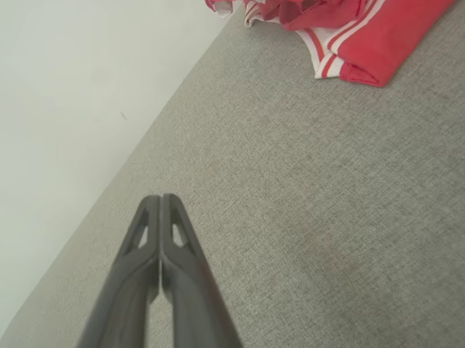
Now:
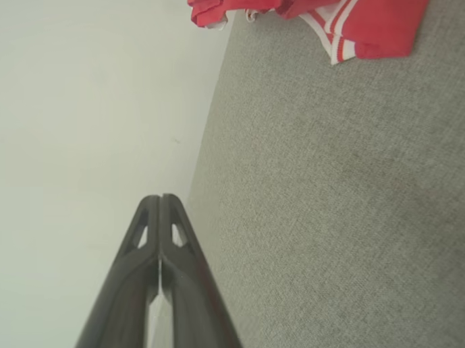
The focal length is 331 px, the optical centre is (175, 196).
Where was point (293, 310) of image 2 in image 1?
hidden
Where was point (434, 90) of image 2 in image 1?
[394, 118]
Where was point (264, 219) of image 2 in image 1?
[200, 197]
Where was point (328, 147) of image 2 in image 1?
[286, 145]
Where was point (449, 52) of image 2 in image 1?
[416, 93]
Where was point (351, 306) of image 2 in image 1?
[262, 283]
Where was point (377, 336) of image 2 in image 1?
[278, 311]
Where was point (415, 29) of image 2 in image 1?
[395, 68]
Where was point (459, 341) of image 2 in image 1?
[352, 322]
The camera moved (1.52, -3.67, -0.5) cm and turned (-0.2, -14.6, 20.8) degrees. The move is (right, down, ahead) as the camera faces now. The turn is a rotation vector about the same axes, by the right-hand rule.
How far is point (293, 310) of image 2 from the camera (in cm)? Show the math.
In image 1: hidden, so can't triangulate
Depth ≈ 20.7 cm
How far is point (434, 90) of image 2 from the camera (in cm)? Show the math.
In image 1: (394, 118)
Lens distortion: too large to triangulate
Depth ≈ 13.6 cm
